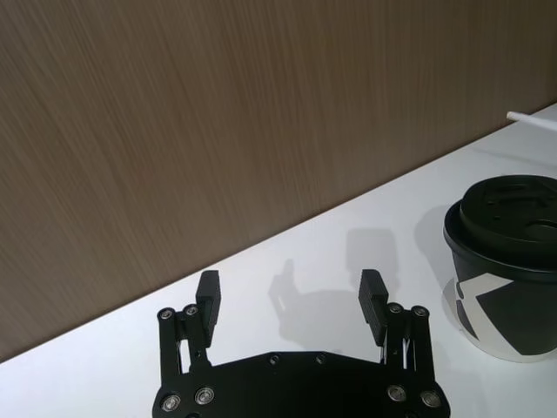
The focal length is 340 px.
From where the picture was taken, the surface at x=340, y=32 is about 14.7 in away.
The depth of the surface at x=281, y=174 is 16.1 in.
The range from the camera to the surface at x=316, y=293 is 13.0 in.
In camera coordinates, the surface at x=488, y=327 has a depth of 8.8 in.
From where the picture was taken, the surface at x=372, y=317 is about 6.1 in away.
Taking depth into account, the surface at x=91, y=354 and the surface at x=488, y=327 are 13.3 in apart.
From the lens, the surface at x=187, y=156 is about 13.7 in away.
